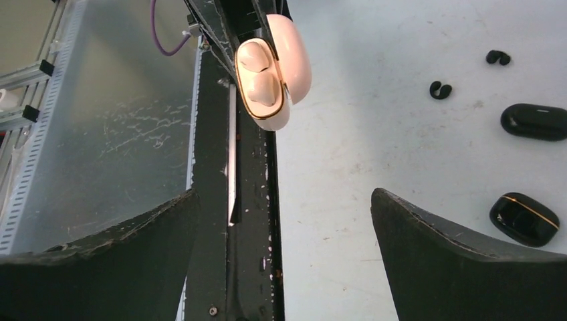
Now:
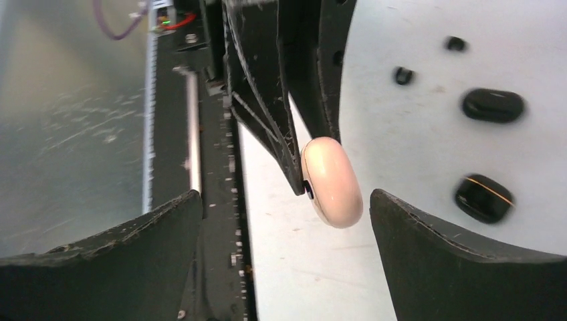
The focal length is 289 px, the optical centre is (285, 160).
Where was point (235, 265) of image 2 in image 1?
[265, 269]
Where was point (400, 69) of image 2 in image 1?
[436, 84]
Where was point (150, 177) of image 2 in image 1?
[192, 181]
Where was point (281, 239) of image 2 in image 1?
[310, 246]
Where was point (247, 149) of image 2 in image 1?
[282, 158]
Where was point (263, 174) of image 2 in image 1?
[295, 183]
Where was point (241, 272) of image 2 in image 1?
[271, 276]
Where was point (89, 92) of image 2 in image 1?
[142, 102]
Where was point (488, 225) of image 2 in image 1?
[528, 247]
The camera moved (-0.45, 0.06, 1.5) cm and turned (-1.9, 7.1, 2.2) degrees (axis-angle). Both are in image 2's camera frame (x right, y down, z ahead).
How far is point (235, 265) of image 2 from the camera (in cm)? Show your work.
Match in image 1: (265, 269)
Lens distortion: small
With the camera's turn undone = (265, 269) rotated by (1.9, -7.1, -2.2) degrees = (233, 261)
Parallax in y = 261 - 265 = -4 px, too small to triangulate
Estimated depth ≈ 33.7 cm
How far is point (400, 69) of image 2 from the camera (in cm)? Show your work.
Match in image 1: (436, 84)
Lens distortion: small
With the camera's turn undone = (436, 84) rotated by (1.9, -7.1, -2.2) degrees = (391, 73)
Parallax in x = 391 - 400 = -9 px, too small to triangulate
Estimated depth ≈ 37.9 cm
